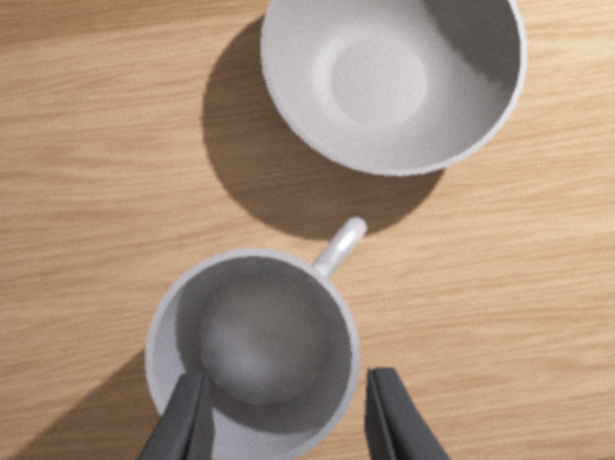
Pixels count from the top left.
| the mug located at (261,347) depth from viewpoint (inches) | 10.9 |
| the bowl located at (394,50) depth from viewpoint (inches) | 12.2 |
| camera-to-spot at pixel (68,203) distance (inches) | 11.4 |
| measured depth of the spot at pixel (522,296) (inches) | 11.5 |
| measured depth of the spot at pixel (559,175) (inches) | 12.1 |
| depth reading for the spot at pixel (132,58) (inches) | 12.0 |
